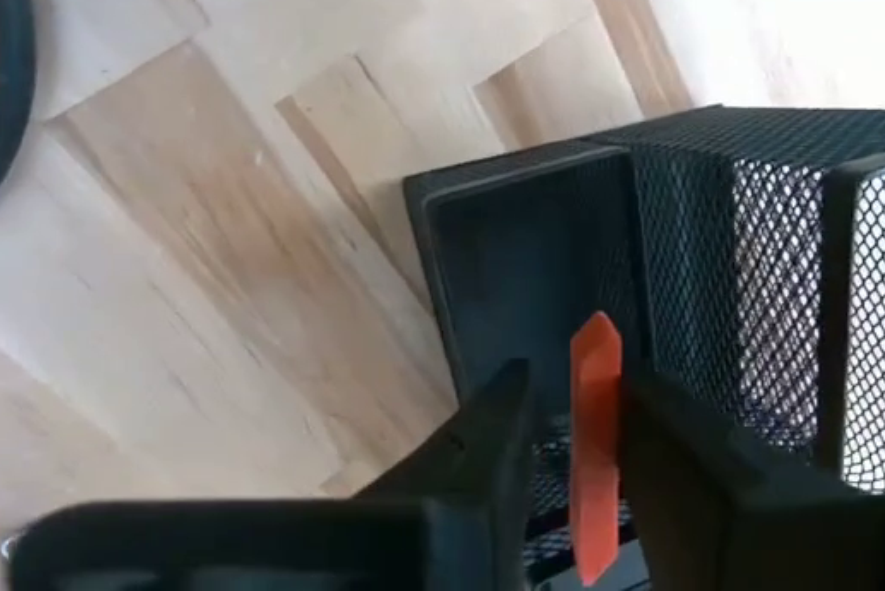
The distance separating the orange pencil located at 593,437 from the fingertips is 17 millimetres.
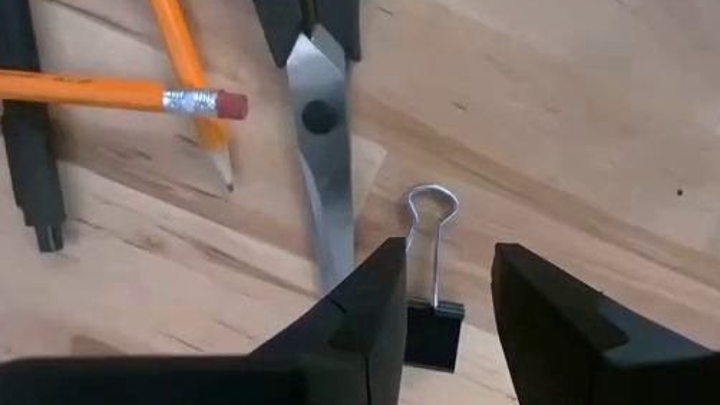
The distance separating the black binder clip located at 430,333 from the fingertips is 50 millimetres.
